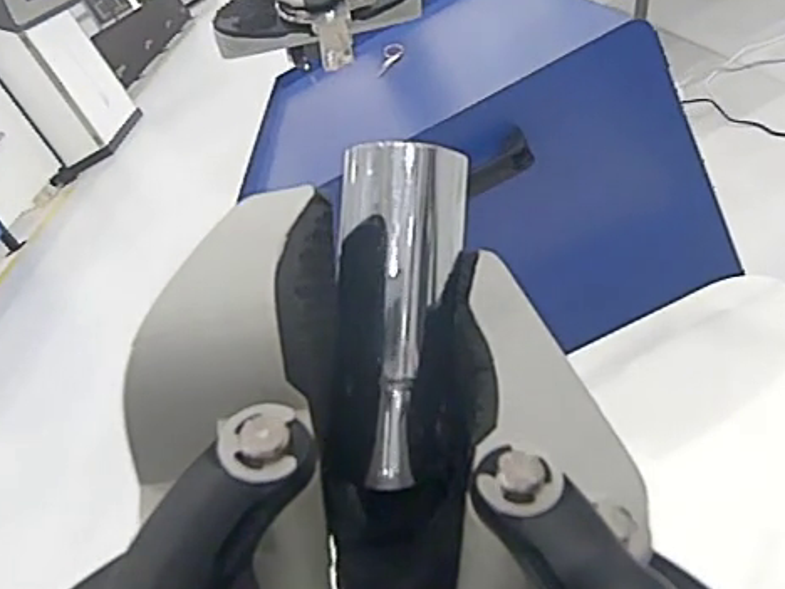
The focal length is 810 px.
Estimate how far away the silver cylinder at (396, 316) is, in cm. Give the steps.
Real size ≈ 5.0 cm
Opposite edges: (388, 489), (406, 141)
Size in pixels = √((406 − 388)² + (489 − 141)²) = 348 px
Depth = focal length × real size / size in pixels = 810 × 5.0 / 348 = 11.6 cm
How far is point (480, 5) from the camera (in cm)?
103.4
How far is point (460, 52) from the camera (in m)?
0.87
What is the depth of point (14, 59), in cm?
587.4
